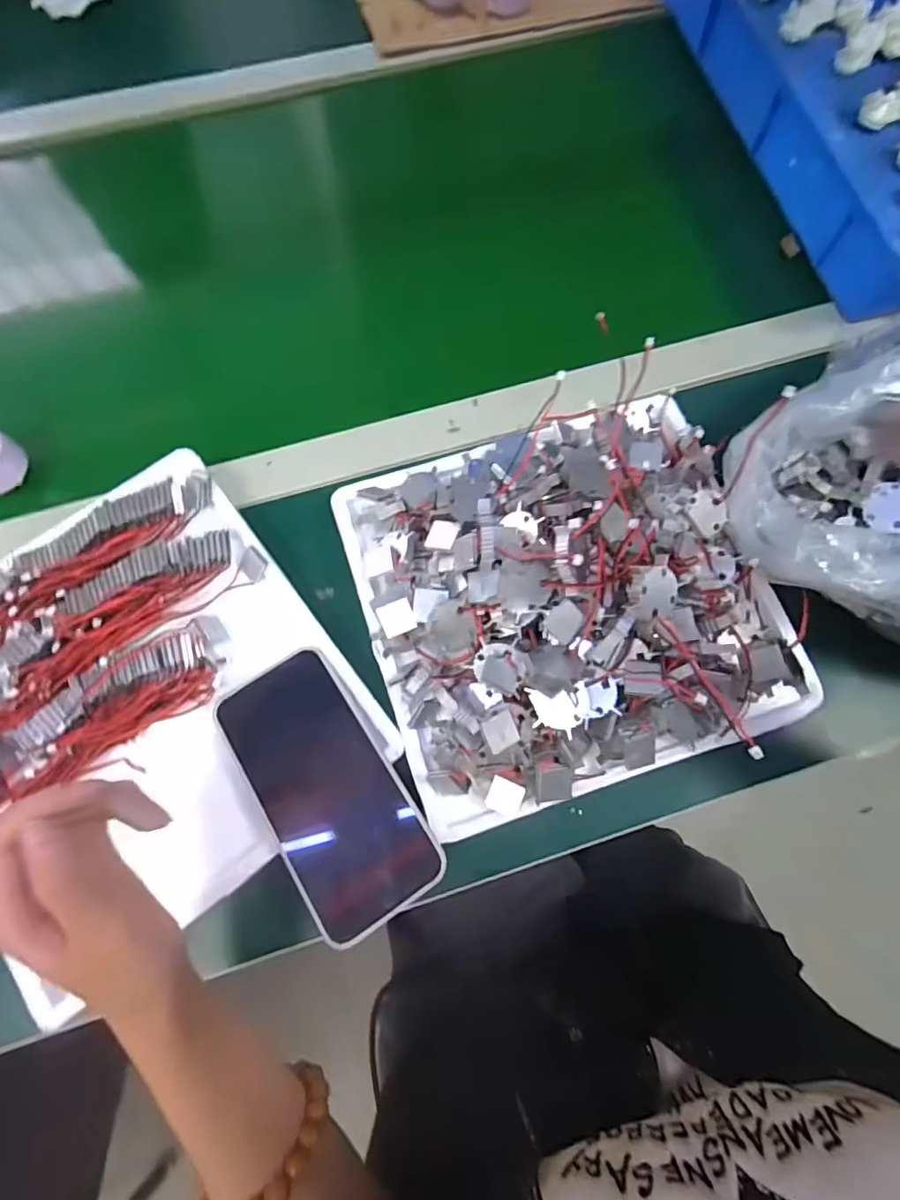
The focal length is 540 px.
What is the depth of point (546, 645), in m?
0.30
